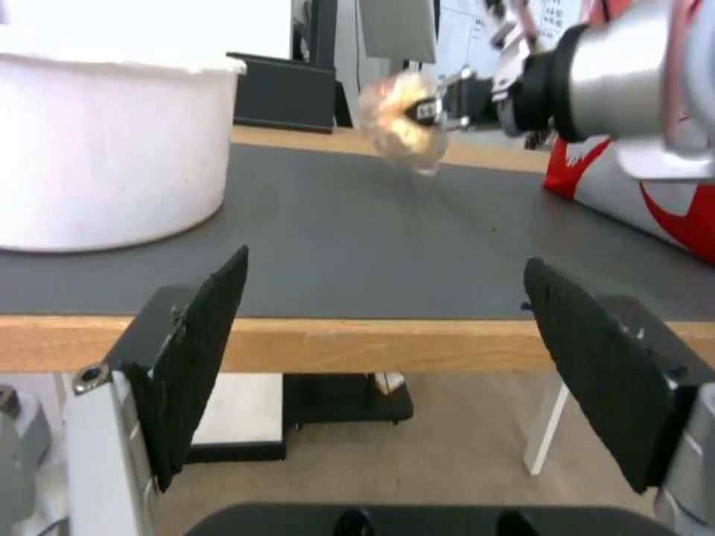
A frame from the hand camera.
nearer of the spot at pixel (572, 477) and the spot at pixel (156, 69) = the spot at pixel (156, 69)
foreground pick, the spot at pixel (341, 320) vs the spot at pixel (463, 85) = the spot at pixel (341, 320)
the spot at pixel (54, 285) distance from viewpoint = 8 inches
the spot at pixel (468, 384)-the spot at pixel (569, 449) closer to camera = the spot at pixel (569, 449)
